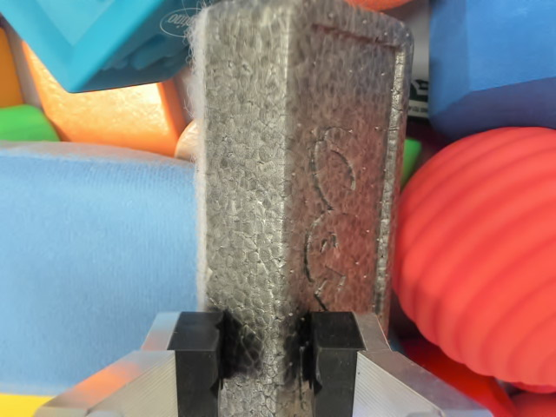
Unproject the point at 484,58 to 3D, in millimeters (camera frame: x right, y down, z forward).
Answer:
(56, -41, 123)

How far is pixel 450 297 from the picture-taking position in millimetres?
121

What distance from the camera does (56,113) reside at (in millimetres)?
163

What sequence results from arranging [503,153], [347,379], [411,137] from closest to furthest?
[347,379], [503,153], [411,137]

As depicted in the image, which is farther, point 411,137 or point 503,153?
point 411,137

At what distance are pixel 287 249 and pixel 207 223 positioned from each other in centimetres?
2.3

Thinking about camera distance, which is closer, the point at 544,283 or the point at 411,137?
the point at 544,283

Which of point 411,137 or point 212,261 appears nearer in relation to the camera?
point 212,261

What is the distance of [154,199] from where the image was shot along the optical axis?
122 millimetres

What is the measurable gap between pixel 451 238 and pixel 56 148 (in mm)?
114

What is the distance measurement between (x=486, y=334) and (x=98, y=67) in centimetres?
11.7

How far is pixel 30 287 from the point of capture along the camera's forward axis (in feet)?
0.400

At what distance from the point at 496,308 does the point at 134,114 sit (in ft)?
0.439

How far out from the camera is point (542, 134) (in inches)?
4.82

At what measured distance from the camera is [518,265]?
0.355 ft

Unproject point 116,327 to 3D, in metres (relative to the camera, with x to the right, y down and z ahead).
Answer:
(-0.046, 0.034, 0.126)

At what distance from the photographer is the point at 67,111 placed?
0.162m

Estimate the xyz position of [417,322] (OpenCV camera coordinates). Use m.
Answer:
(0.042, 0.035, 0.138)

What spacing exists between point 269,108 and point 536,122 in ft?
0.292

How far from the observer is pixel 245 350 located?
117 millimetres

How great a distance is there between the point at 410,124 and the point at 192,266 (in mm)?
96

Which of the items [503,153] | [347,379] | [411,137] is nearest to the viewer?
[347,379]

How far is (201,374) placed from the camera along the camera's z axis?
0.322ft
